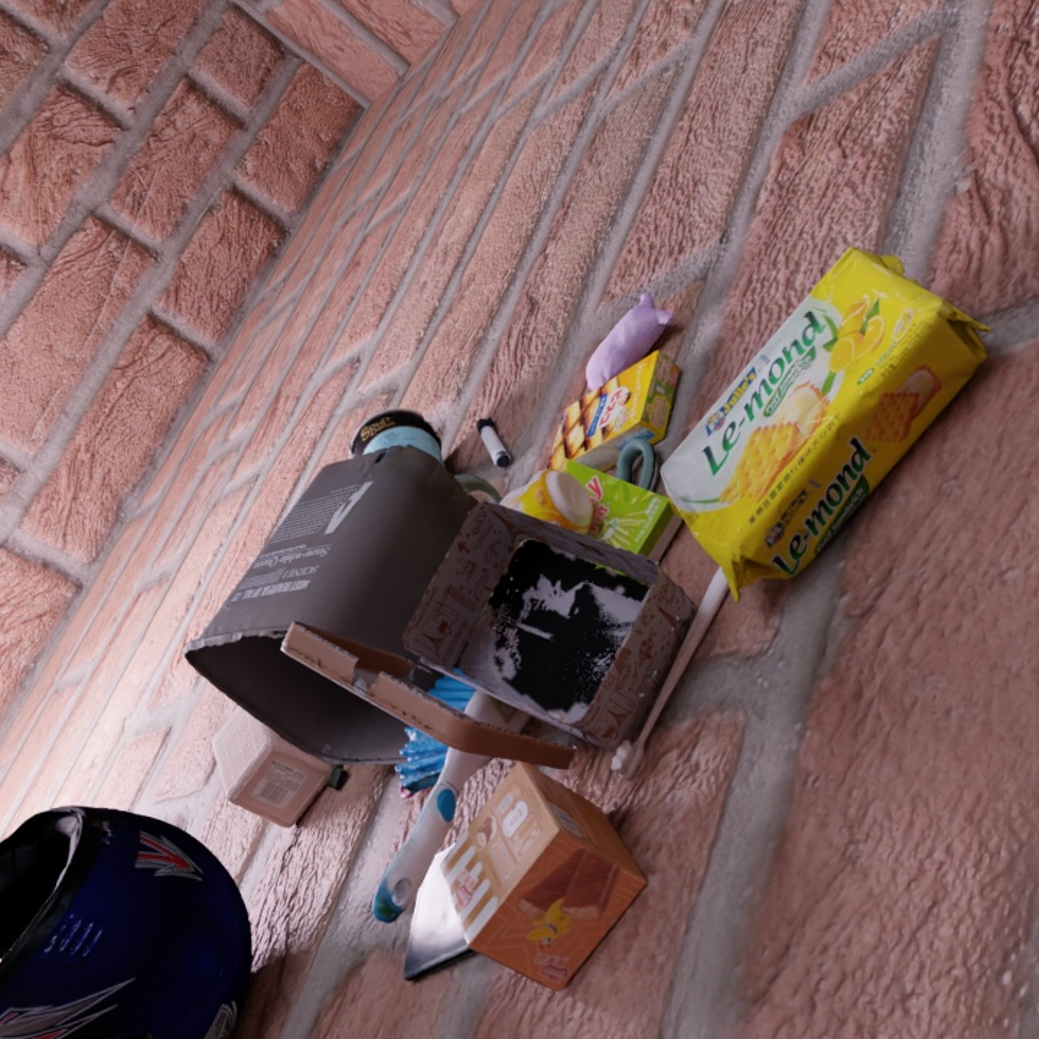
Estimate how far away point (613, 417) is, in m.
1.196
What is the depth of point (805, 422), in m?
0.872
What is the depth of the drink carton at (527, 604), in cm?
108.8
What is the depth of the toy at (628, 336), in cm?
127.8
